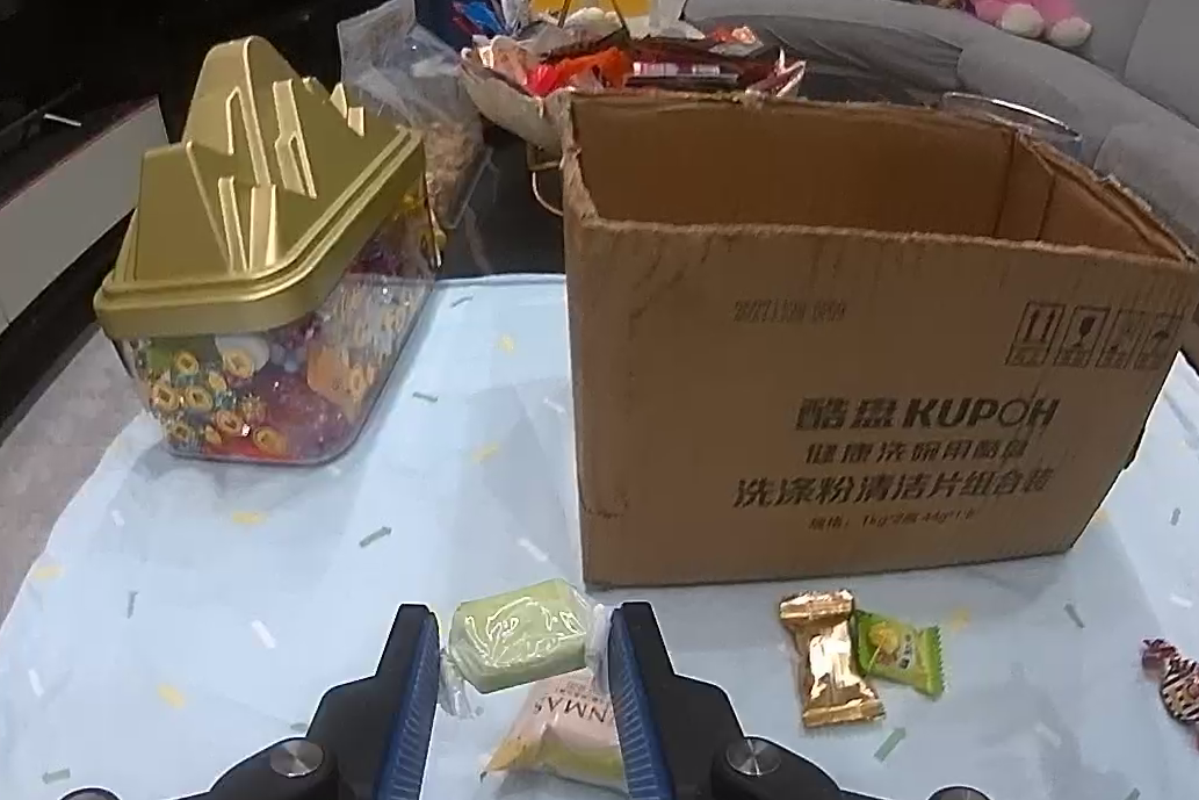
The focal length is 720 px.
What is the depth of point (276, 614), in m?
0.275
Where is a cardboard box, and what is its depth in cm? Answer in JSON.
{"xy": [862, 338], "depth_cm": 18.7}
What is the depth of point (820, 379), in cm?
19.8
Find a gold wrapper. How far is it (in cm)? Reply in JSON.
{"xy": [830, 683], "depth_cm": 22.4}
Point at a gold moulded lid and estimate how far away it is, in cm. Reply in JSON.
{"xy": [282, 175], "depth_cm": 30.8}
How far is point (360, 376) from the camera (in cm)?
34.8
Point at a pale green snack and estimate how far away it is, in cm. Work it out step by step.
Position in the image: (520, 636)
Endpoints: (508, 591), (532, 680)
Span in the image = sqrt((532 - 508)^2 + (680 - 591)^2) = 92 px
Actual span: about 1.6 cm
Depth = focal length * actual span / span in the image = 720 * 1.6 / 92 = 12.5 cm
